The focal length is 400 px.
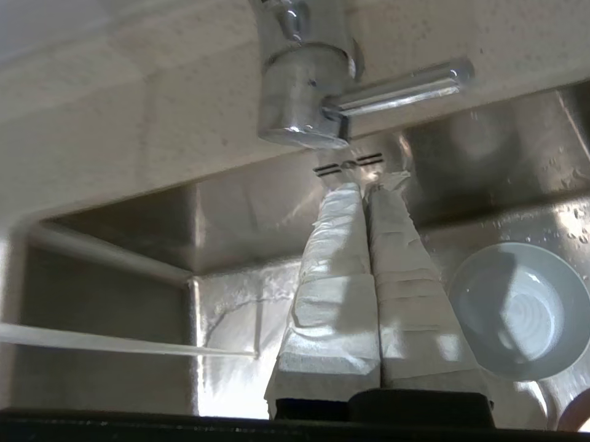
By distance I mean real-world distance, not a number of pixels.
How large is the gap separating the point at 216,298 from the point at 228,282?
24 mm

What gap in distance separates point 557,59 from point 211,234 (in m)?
0.28

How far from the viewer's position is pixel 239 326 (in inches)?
18.28

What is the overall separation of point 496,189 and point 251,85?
0.24m

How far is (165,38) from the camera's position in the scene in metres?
0.26

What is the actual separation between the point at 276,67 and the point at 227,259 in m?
0.29

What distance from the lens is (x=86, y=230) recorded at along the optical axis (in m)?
0.31

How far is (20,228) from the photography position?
288 mm

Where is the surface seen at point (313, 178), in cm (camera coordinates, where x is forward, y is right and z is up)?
(27.4, 1.3, 2.9)

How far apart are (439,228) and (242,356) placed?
10.44 inches

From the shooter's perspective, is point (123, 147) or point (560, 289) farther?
point (560, 289)

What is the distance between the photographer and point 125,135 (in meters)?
0.27

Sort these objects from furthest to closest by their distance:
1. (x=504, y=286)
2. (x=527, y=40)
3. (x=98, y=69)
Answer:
(x=504, y=286), (x=98, y=69), (x=527, y=40)

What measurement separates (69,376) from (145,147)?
7.90 inches

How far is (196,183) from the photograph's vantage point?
0.26 m

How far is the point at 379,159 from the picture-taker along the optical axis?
0.26 metres

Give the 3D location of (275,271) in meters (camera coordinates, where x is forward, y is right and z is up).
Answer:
(0.469, -0.022, -0.060)

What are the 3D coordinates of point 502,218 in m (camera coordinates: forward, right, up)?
(0.397, 0.217, 0.003)

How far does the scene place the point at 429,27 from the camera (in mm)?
228

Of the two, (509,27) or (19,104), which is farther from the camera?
(19,104)

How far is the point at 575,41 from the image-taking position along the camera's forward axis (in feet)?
0.66

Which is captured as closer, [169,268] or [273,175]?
[273,175]

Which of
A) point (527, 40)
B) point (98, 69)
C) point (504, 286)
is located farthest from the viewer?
point (504, 286)
